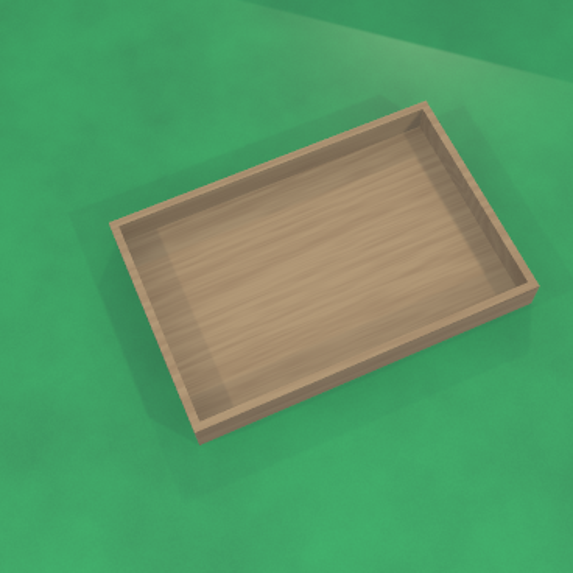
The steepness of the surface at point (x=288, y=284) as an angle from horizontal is 0 degrees.
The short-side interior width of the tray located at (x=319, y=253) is 3.7 inches.
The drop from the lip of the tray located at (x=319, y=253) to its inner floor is 0.5 inches.
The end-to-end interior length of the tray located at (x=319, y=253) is 5.7 inches.
